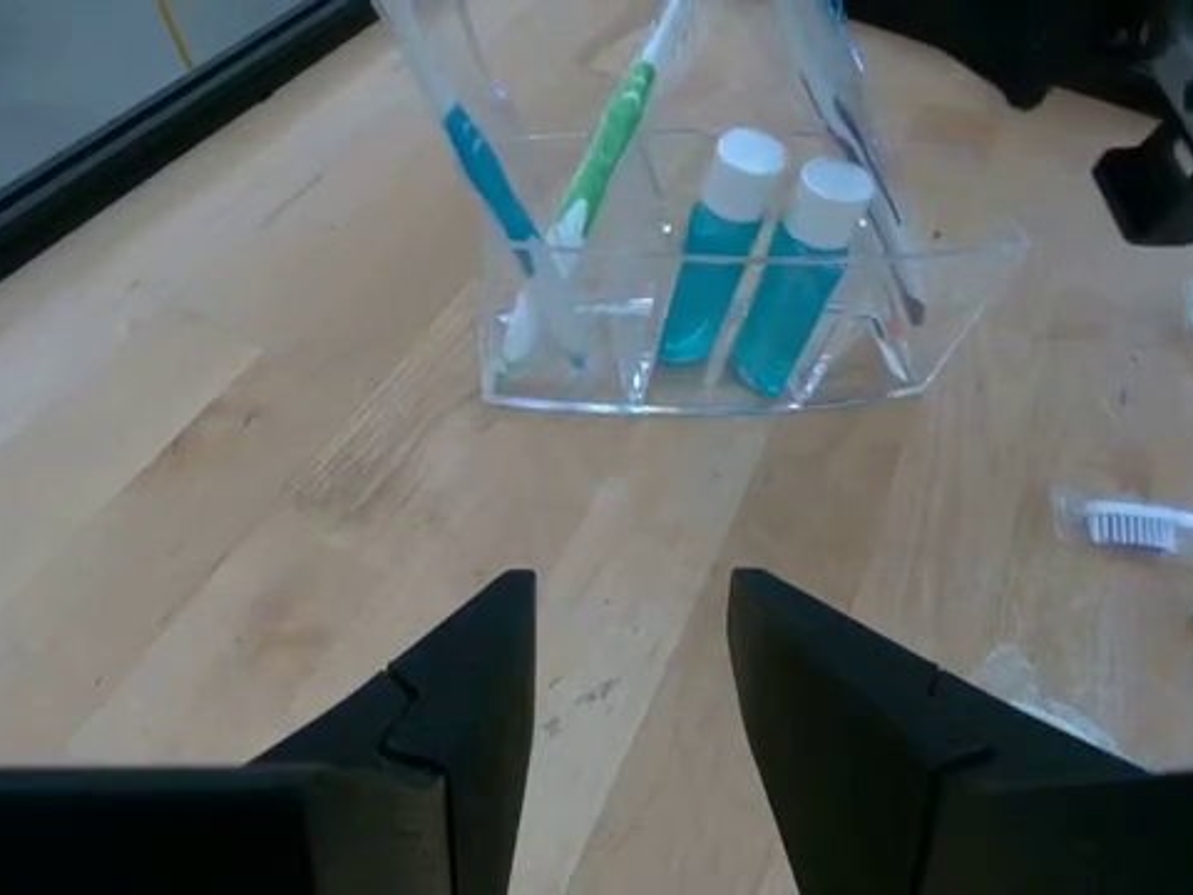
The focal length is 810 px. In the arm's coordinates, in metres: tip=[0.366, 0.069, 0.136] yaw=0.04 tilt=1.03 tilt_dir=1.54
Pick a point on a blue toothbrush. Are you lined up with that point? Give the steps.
Blue toothbrush: pixel (488, 175)
Where the gripper would land, going straight down: (536, 846)
Gap right in the image ≈ -0.026 m
Gap up in the image ≈ 0.150 m
Image right, in the arm's axes = (cos(yaw), sin(yaw)) = (cos(0.04), sin(0.04)) = (0.999, 0.040)
Image up, in the arm's axes = (-sin(yaw), cos(yaw)) = (-0.040, 0.999)
Move = gap right · image right + gap up · image up = -0.026 · (0.999, 0.040) + 0.150 · (-0.040, 0.999) = (-0.032, 0.149) m
Goal = tip + move = (0.366, 0.069) + (-0.032, 0.149) = (0.334, 0.218) m
Length of the move = √((-0.032)² + 0.149²) = 0.152 m
Lined up (within 0.02 m)? 0.152 ≥ 0.02, so no
